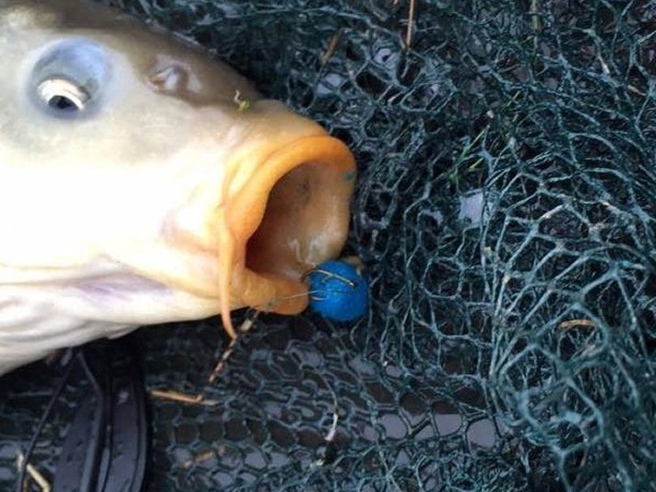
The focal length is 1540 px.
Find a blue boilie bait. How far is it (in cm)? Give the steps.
Pixel: (339, 291)
Opposite edges: (316, 268), (364, 316)
Size in the image = sqrt((364 - 316)^2 + (316 - 268)^2) = 68 px
Actual size ≈ 1.7 cm
Distance from the camera = focal length * actual size / size in the image = 1540 * 1.7 / 68 = 38.5 cm
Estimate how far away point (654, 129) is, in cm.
34.9
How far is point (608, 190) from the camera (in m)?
0.35
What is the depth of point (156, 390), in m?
0.44
